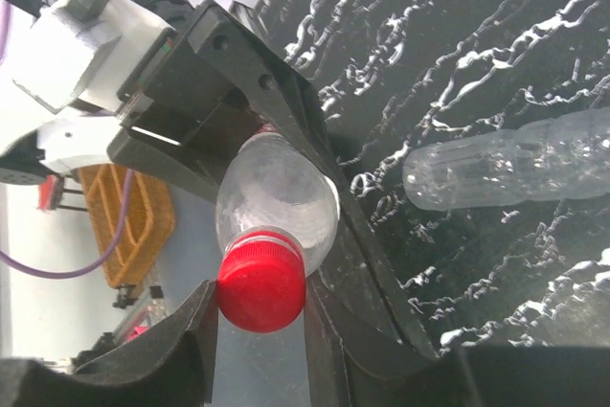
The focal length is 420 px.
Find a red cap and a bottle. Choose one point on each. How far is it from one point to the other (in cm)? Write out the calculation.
Red cap: pixel (260, 277), depth ~ 13.9 cm
Bottle: pixel (591, 153), depth ~ 27.6 cm
Gap in the image plane ~ 23.0 cm
Depth gap = 27.6 - 13.9 = 13.7 cm
Straight-line distance = sqrt(gap in the image plane**2 + depth gap**2) = sqrt(23.0**2 + 13.7**2) = 26.8 cm
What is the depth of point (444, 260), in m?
0.41
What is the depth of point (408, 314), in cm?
44.4
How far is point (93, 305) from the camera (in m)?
2.47
